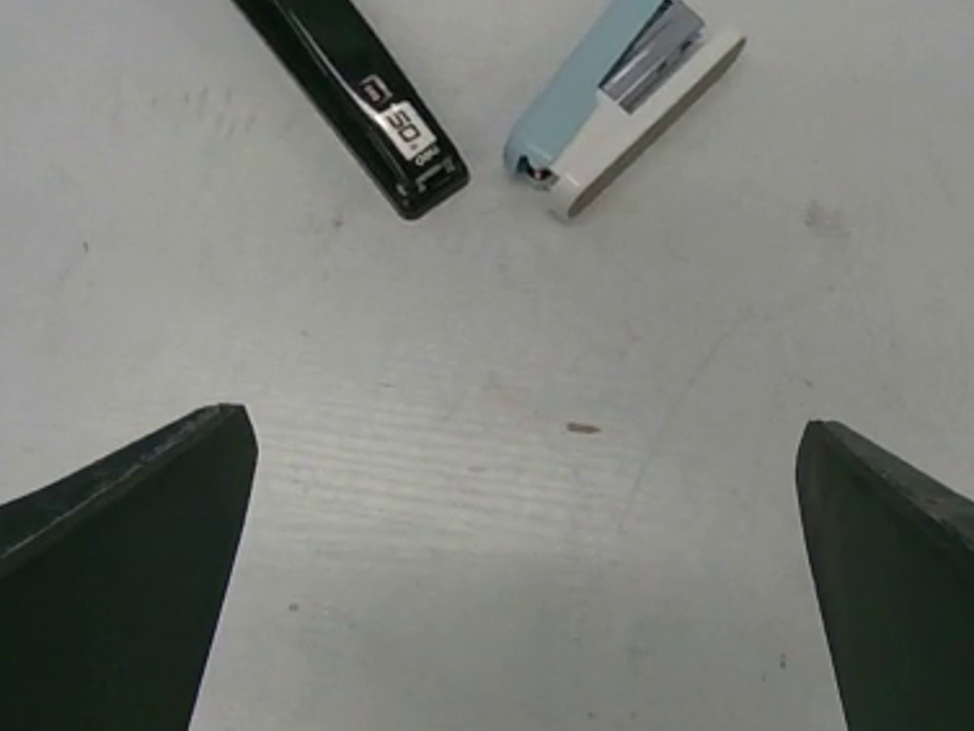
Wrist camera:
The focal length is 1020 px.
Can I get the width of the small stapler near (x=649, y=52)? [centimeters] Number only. 4.4
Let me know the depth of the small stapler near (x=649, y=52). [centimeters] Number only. 39.5
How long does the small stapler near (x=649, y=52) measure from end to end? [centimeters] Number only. 9.5
